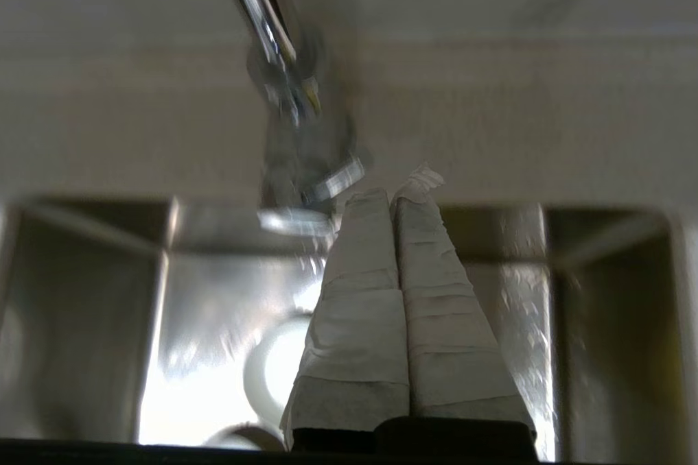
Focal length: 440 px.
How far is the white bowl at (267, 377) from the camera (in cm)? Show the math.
Real size: about 11.0 cm
Endpoints: (258, 415), (283, 319)
Size in pixels = sqrt((283 - 258)^2 + (415 - 319)^2) = 99 px
Distance = focal length * real size / size in pixels = 440 * 11.0 / 99 = 48.9 cm
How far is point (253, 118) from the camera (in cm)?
35.1
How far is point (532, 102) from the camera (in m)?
0.33
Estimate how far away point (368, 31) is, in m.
0.30
